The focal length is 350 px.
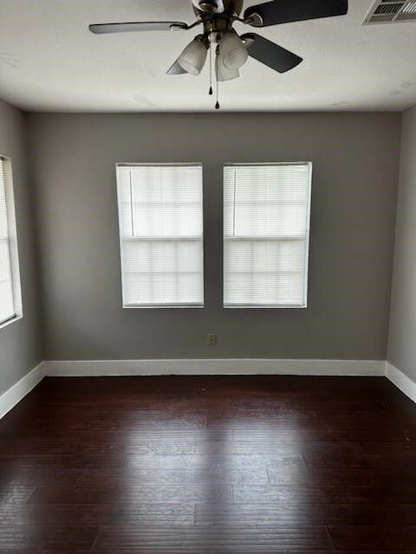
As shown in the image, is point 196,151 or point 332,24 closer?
point 332,24

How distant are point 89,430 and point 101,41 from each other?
8.68 feet

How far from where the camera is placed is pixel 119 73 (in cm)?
233

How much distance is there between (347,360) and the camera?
3627 mm

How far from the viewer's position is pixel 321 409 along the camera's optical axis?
118 inches

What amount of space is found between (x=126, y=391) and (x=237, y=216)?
2.02 m

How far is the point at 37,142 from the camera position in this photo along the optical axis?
334cm

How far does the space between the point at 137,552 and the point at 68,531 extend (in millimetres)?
412

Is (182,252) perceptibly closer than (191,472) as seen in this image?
No

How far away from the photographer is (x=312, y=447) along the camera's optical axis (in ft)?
8.14

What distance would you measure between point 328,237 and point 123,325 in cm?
228

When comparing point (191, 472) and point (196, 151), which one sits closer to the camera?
point (191, 472)

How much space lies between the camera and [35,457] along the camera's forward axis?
2402mm

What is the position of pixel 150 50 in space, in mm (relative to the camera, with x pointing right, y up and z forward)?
(-336, 1320, 2012)

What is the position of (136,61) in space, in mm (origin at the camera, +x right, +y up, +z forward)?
(-448, 1350, 2164)

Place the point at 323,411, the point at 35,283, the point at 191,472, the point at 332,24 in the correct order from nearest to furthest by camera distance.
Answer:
the point at 332,24 < the point at 191,472 < the point at 323,411 < the point at 35,283

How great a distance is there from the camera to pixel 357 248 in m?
3.47

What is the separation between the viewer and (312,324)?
3.58m

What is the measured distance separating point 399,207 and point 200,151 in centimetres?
201

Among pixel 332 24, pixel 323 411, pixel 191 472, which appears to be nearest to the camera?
pixel 332 24

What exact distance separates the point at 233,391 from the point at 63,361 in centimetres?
181

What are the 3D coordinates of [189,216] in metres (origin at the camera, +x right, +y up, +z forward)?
(-0.19, 0.60, 3.45)

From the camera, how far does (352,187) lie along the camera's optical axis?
3.39 m
